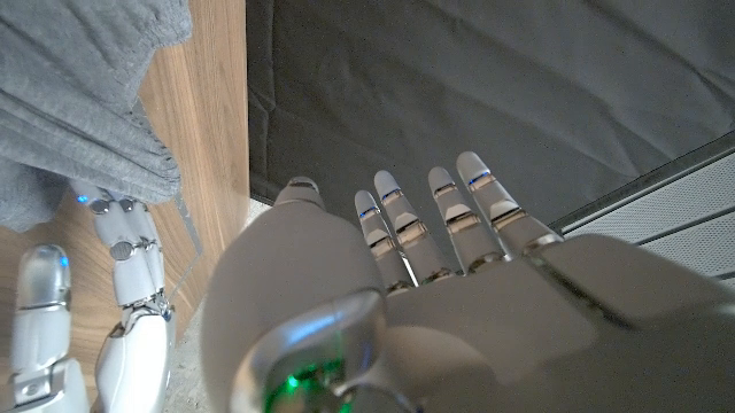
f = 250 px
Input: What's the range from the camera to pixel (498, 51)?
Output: about 38.1 centimetres
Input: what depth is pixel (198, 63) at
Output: about 36.9 centimetres
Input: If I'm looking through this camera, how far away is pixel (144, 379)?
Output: about 18.2 centimetres
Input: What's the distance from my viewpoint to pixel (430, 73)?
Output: about 42.9 centimetres
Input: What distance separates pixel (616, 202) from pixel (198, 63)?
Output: about 80.8 centimetres
